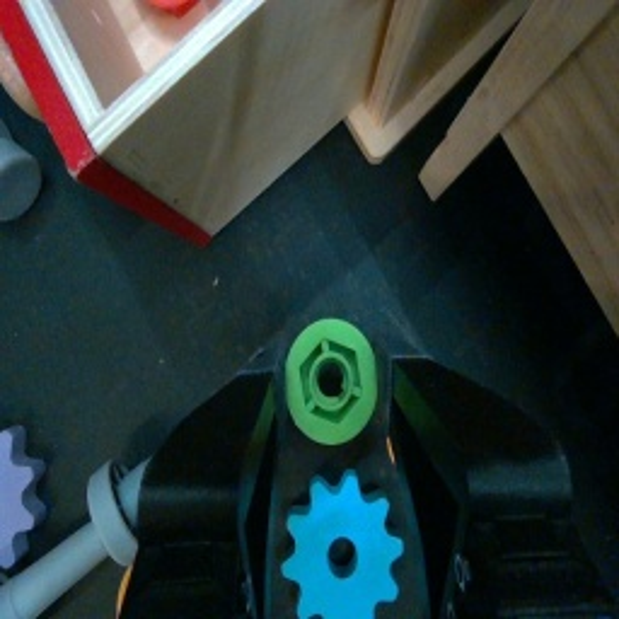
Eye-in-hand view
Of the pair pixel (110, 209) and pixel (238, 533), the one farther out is pixel (110, 209).
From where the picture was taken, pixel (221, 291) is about 7.0 inches away.
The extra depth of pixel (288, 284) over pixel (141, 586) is 4.4 inches.
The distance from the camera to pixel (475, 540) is 2.8 inches.
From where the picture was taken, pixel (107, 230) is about 7.1 inches away.
